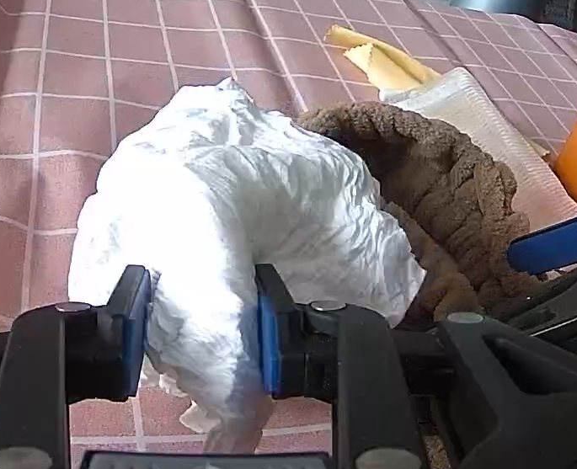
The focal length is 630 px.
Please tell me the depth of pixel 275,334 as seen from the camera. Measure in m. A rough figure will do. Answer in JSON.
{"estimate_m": 0.11}
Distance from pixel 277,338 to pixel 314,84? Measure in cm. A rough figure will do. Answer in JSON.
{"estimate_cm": 31}
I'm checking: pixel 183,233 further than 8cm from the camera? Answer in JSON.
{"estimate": true}
